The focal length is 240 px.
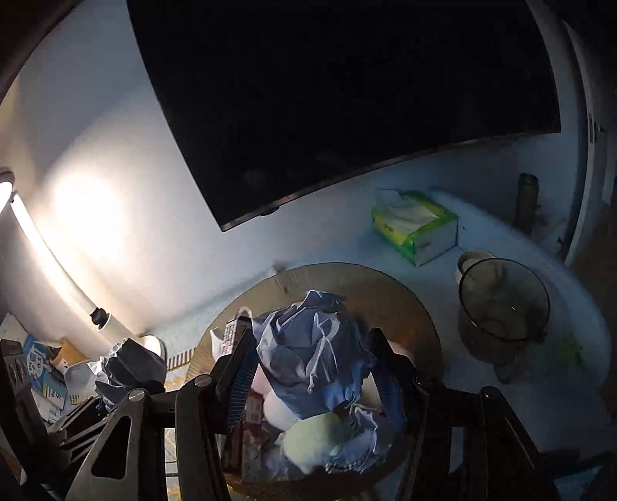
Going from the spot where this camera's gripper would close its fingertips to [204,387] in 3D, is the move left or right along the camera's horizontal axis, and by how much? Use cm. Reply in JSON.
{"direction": "left", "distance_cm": 3.7}

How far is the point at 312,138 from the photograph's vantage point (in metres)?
0.234

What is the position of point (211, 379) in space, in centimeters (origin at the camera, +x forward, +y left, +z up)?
(7.3, 3.5, -3.8)

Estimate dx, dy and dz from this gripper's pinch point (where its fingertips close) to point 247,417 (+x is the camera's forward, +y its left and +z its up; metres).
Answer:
(0.046, 0.057, -0.091)

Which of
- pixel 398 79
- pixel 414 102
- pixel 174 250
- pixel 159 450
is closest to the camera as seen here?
pixel 159 450

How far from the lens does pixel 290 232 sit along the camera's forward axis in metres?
0.415

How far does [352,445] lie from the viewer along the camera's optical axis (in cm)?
13.3

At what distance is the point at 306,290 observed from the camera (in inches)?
12.10

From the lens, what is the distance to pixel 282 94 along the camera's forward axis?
0.643 ft

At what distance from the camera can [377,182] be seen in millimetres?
401

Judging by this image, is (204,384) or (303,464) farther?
(303,464)

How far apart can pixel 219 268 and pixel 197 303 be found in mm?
98

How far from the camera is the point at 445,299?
0.287 metres

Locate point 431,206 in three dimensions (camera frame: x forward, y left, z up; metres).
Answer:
(0.353, -0.202, 0.111)

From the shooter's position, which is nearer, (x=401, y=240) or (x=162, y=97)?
(x=162, y=97)

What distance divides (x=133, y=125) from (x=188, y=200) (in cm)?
16.2

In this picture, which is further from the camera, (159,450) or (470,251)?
(470,251)

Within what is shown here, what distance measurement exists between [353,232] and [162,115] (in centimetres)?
39.5

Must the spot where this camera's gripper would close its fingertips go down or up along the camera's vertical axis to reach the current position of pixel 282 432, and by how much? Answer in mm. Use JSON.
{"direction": "down", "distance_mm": 100}

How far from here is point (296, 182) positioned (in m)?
0.260

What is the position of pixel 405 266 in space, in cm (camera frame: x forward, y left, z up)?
(35.9, -15.0, 0.9)

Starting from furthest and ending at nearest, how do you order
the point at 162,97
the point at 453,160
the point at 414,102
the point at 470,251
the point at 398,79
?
the point at 453,160
the point at 470,251
the point at 414,102
the point at 398,79
the point at 162,97

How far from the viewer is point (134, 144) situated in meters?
0.244

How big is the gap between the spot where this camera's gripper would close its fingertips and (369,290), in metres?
0.146

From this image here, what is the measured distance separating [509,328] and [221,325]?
365mm

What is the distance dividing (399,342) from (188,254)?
14.12 inches

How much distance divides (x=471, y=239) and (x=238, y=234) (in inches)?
15.14
